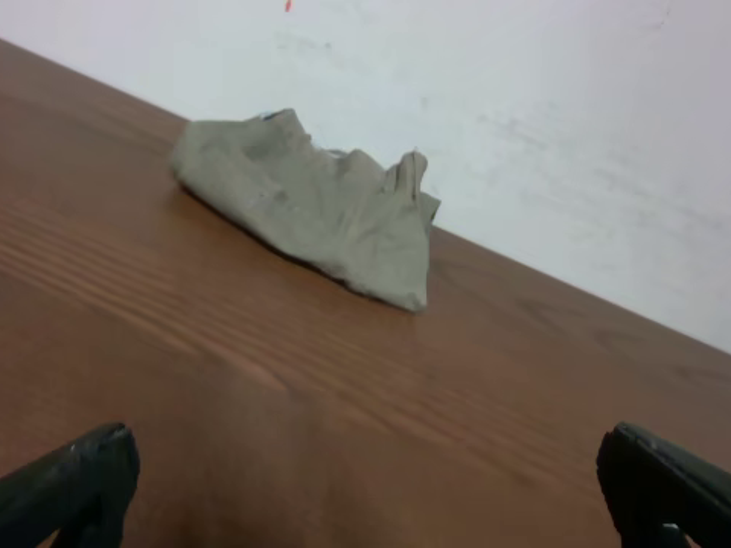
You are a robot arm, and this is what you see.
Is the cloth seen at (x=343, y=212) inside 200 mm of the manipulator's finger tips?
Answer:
no
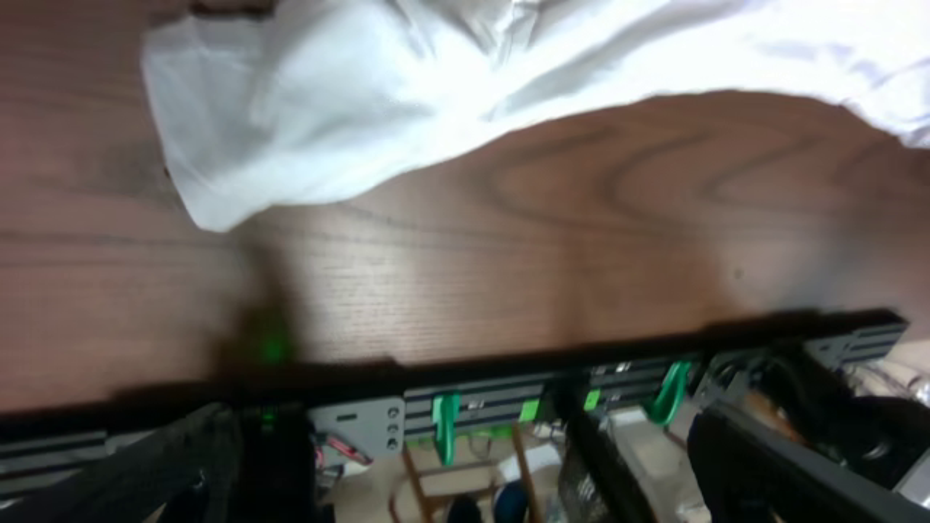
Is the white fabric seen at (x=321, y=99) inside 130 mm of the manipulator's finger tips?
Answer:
no
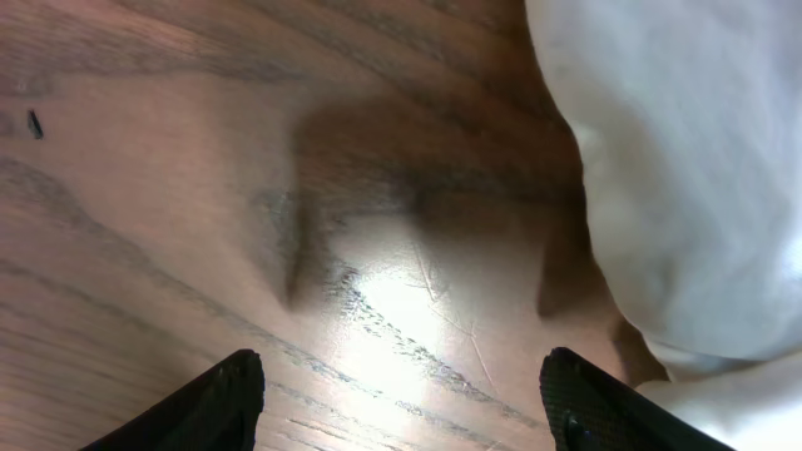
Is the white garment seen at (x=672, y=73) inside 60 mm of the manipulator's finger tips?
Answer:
no
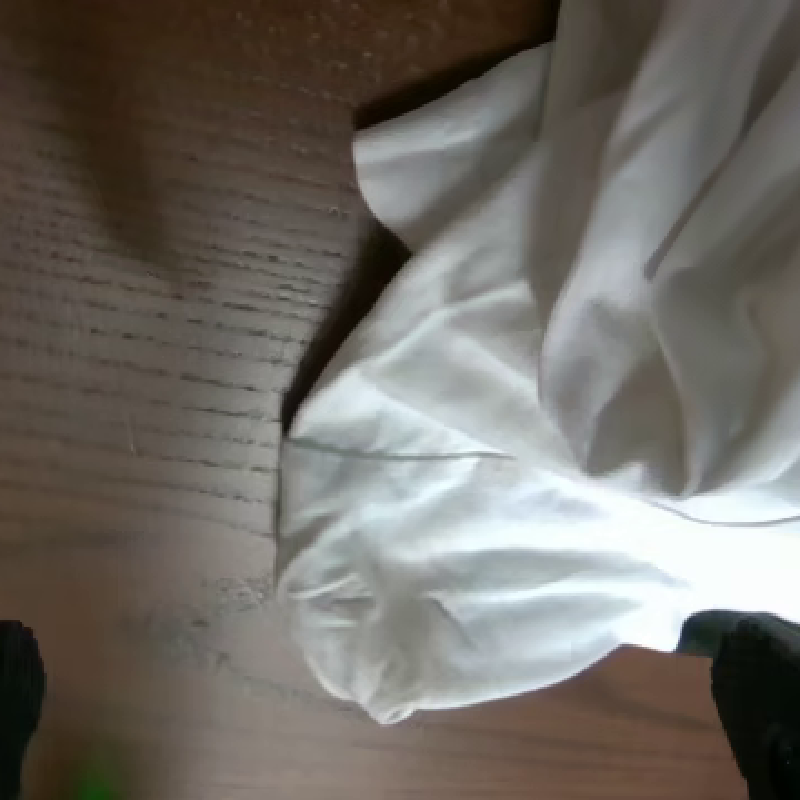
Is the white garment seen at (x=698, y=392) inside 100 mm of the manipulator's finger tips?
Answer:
yes
